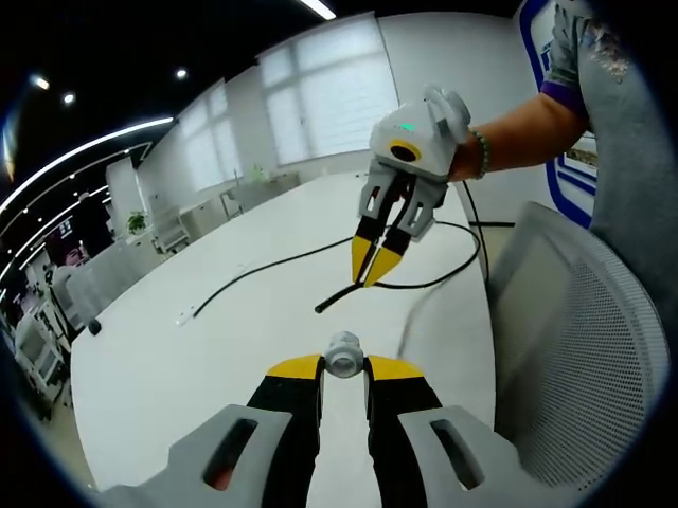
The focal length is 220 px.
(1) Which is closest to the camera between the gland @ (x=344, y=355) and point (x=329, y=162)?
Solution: gland @ (x=344, y=355)
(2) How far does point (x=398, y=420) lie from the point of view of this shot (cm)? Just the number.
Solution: 5.4
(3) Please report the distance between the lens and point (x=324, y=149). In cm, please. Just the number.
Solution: 254.8
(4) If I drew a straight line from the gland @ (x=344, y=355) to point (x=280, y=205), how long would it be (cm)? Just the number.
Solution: 123.9
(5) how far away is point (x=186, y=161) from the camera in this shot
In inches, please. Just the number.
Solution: 143.6
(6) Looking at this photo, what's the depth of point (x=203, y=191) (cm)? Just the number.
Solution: 377.7
